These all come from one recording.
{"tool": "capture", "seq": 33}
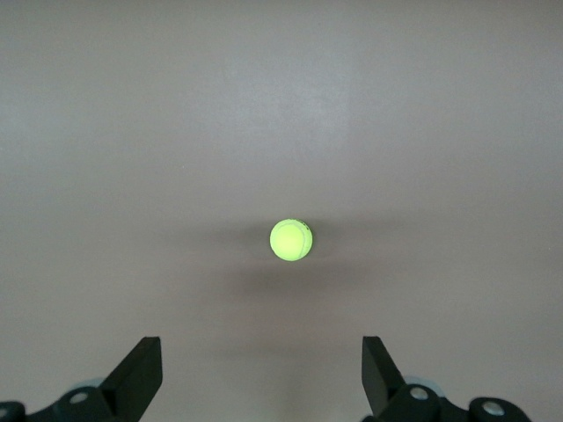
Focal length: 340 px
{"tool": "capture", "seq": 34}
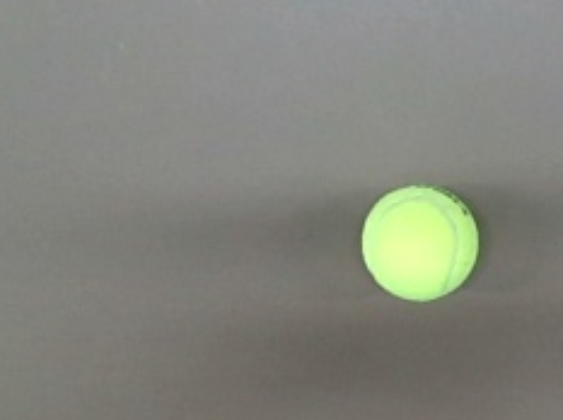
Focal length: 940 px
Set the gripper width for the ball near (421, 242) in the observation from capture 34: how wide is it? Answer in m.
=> 0.062 m
